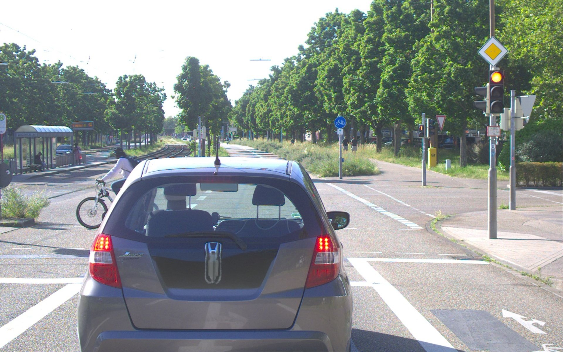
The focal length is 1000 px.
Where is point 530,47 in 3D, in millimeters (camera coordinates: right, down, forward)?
(14511, -7186, 58206)

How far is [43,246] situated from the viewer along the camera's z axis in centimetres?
1698

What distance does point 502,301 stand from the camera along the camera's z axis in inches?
437

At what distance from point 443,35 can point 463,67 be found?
104 inches

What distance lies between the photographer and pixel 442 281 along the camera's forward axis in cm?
1281

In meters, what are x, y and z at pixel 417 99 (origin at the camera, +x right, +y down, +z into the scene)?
(7.52, -3.91, 54.64)

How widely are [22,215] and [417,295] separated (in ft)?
44.8

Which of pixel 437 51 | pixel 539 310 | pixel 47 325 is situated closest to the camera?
pixel 47 325

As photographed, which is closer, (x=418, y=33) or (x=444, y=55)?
(x=444, y=55)

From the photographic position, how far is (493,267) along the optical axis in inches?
581

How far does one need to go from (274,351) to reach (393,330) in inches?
138

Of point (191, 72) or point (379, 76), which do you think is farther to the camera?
point (379, 76)

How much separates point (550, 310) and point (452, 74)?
141ft

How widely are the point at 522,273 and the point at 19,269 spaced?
6889 mm

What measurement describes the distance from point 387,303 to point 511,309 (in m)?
1.30

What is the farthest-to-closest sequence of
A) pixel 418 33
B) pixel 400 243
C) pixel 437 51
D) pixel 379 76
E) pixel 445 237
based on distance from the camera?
pixel 379 76 > pixel 418 33 > pixel 437 51 > pixel 445 237 > pixel 400 243

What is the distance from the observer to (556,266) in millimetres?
14602

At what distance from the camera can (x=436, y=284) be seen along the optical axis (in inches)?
490

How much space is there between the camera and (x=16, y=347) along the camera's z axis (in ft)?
26.5

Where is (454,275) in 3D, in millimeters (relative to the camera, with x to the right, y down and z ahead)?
(2362, 1381, 13533)

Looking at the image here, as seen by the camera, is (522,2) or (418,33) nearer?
(522,2)

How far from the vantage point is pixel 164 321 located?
567 cm

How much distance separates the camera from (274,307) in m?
5.71
